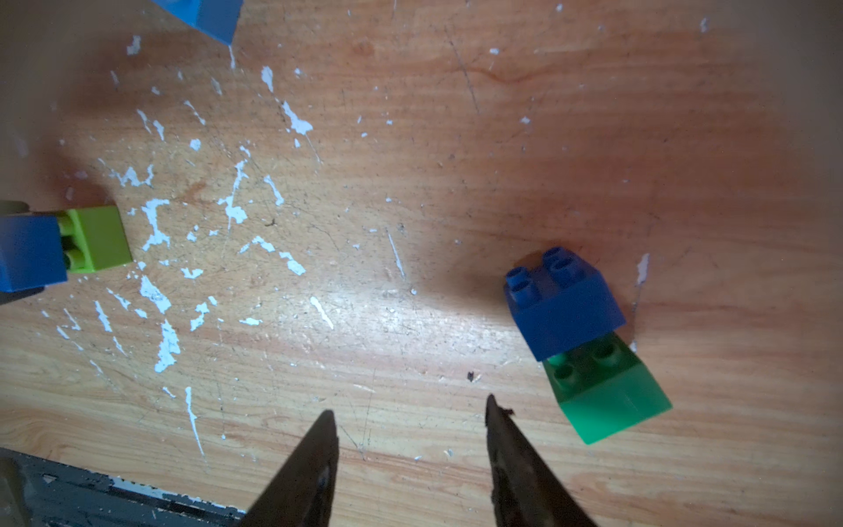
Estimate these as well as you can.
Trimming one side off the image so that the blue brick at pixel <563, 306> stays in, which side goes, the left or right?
Left
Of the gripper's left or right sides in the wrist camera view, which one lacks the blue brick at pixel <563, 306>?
Left
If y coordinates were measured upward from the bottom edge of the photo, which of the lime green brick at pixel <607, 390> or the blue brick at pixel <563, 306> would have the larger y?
The blue brick
